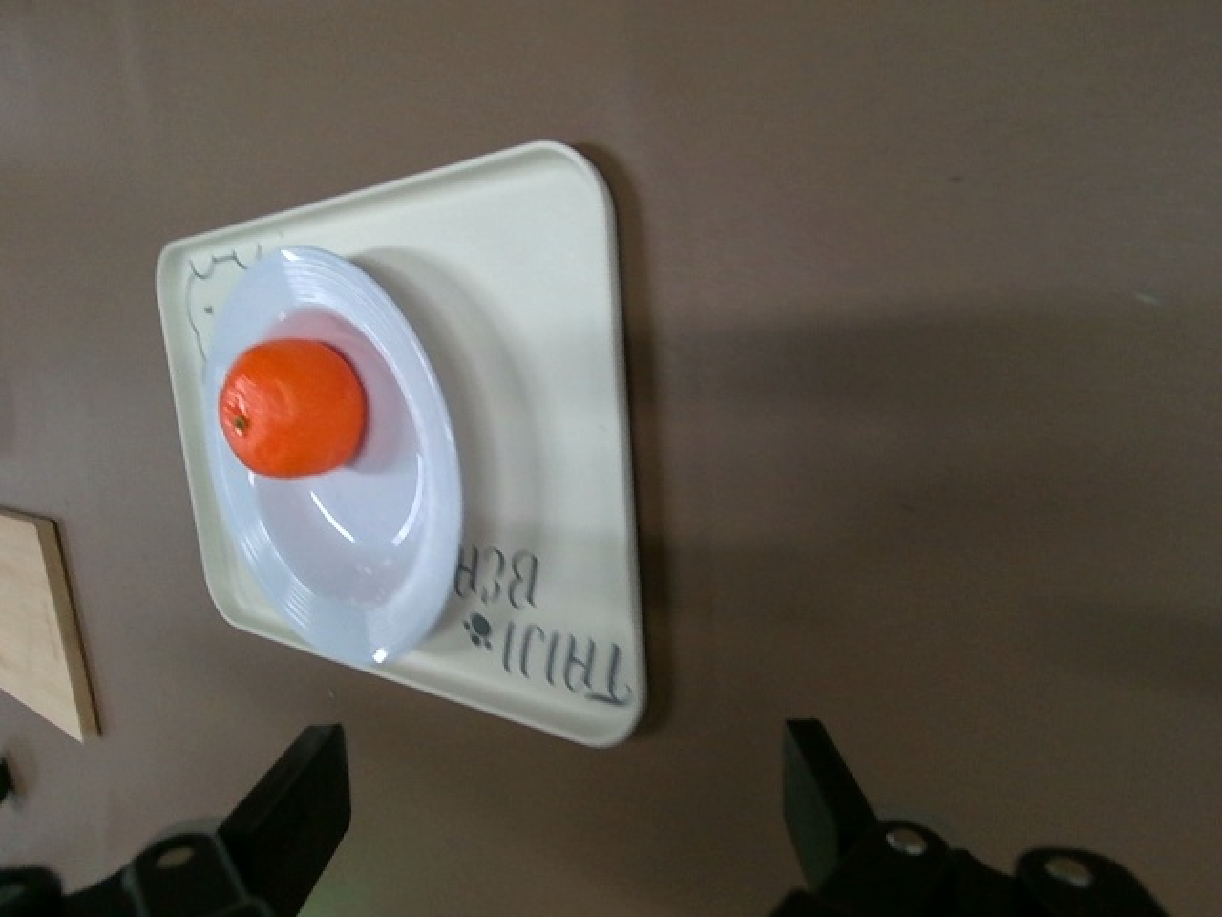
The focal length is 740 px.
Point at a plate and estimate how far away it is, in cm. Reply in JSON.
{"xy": [350, 549], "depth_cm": 43.8}
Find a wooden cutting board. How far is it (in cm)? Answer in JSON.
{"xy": [44, 673], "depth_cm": 79.6}
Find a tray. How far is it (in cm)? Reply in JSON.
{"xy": [489, 249], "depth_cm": 33.4}
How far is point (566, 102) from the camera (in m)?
0.301
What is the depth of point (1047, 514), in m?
0.227
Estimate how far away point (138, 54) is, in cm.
48.5
